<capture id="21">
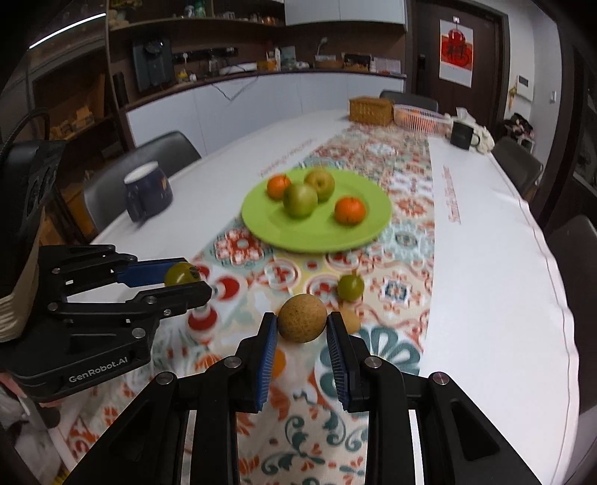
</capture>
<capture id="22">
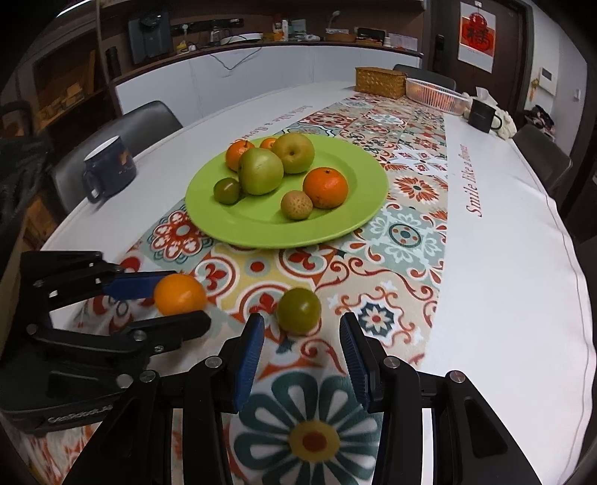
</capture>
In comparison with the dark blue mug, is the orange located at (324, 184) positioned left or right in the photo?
Right.
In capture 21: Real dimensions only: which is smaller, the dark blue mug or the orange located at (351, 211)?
The orange.
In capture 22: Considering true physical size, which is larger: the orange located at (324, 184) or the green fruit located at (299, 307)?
The orange.
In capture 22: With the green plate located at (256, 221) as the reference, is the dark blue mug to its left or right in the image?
Left.
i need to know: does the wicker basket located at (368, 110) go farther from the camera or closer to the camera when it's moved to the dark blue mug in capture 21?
Closer.
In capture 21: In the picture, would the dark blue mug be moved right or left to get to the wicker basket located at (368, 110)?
Right.
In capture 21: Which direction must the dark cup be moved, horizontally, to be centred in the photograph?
Left.
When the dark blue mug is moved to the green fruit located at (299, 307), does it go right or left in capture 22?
Right.
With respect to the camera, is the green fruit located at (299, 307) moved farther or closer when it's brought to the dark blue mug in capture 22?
Farther.
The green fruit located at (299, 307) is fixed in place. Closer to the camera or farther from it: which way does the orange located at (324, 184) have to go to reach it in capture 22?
Closer.
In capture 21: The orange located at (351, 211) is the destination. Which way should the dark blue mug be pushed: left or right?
Right.
